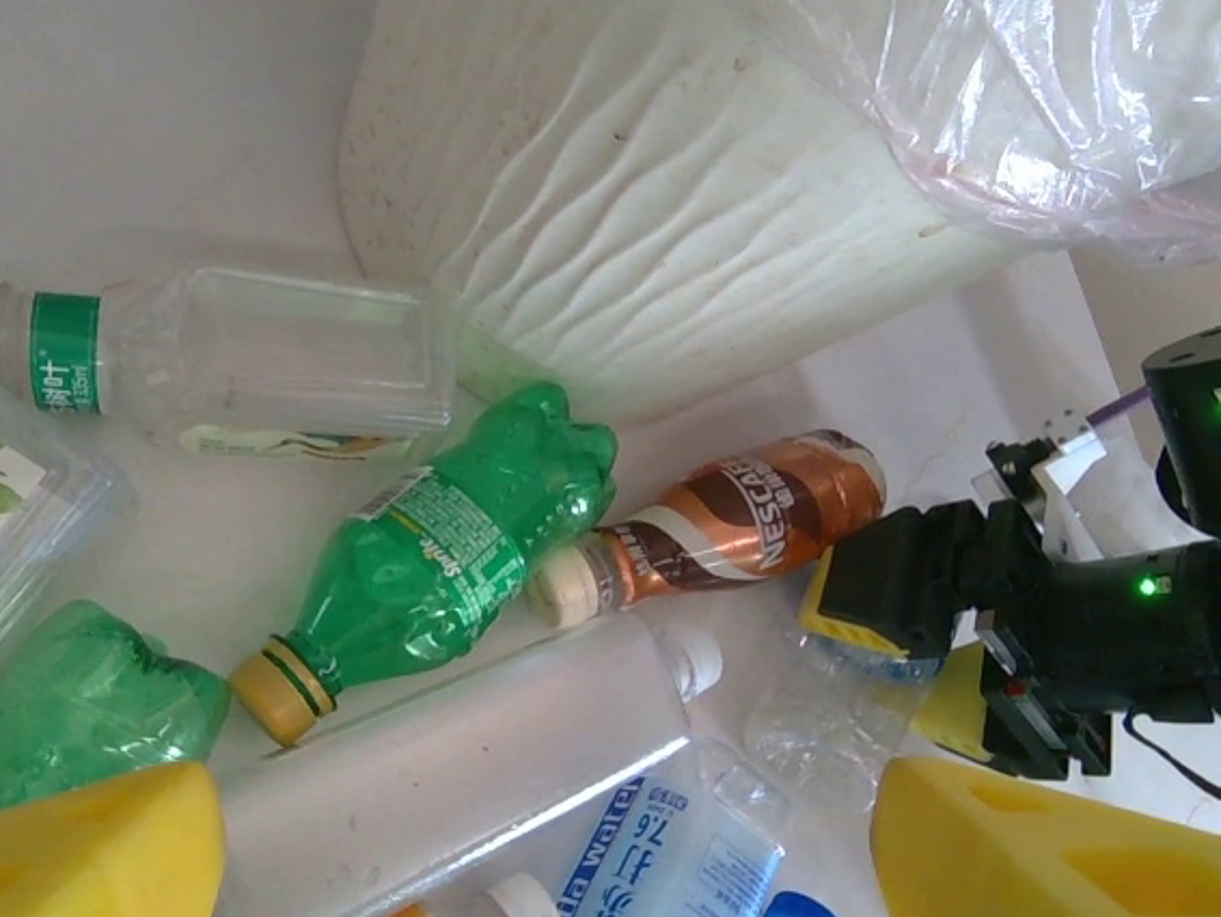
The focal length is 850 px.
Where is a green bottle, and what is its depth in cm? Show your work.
Location: (417, 570)
Edges: (265, 726), (570, 421)
Apparent span = √((570 − 265)² + (726 − 421)²) = 431 px
True span ≈ 15.2 cm
Distance = focal length × true span / apparent span = 850 × 15.2 / 431 = 30.0 cm
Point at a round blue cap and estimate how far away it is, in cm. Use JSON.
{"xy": [797, 911], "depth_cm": 34.2}
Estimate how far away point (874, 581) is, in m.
0.341
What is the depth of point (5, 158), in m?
0.306
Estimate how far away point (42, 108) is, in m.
0.316
